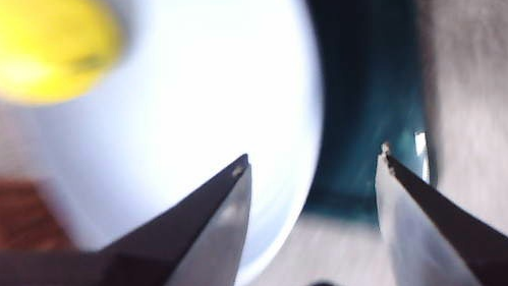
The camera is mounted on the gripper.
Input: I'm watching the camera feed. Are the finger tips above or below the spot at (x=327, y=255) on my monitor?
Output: above
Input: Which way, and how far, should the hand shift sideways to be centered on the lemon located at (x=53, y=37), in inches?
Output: 4.2 to the left
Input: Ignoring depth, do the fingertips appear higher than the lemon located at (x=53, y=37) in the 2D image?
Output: no
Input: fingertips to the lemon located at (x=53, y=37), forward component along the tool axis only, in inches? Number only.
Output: 3.0
